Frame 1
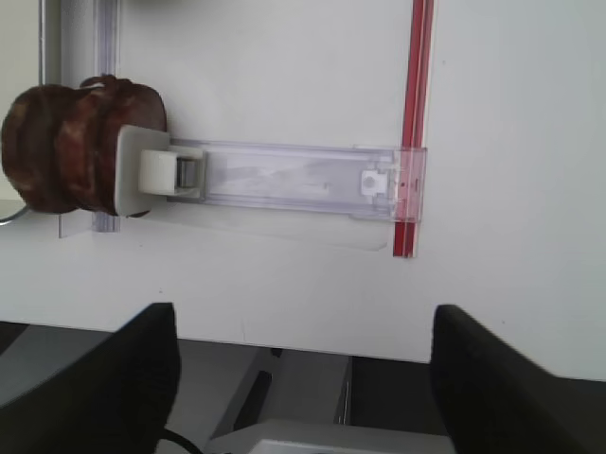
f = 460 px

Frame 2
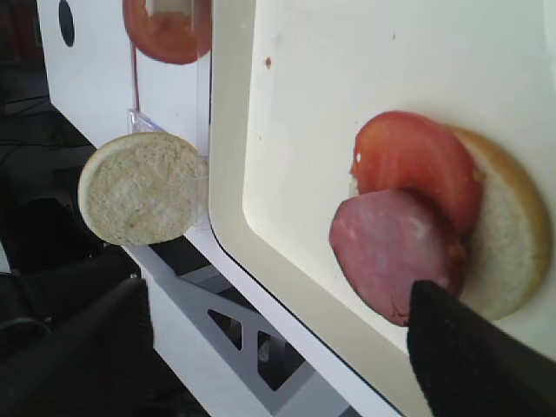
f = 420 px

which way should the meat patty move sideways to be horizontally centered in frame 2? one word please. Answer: left
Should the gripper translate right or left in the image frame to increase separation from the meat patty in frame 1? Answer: right
